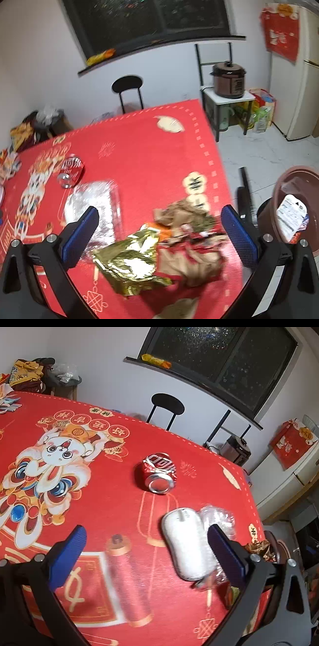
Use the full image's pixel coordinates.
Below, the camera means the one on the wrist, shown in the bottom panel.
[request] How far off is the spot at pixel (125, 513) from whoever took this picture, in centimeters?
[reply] 30.0 centimetres
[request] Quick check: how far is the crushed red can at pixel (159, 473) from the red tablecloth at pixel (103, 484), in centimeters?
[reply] 12.6 centimetres
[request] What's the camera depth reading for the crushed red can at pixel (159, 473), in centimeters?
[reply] 33.0 centimetres
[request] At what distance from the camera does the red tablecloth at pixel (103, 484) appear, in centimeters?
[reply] 31.9 centimetres
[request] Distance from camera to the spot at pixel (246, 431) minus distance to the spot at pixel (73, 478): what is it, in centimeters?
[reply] 113.2 centimetres
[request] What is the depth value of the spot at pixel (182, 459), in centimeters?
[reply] 50.9 centimetres
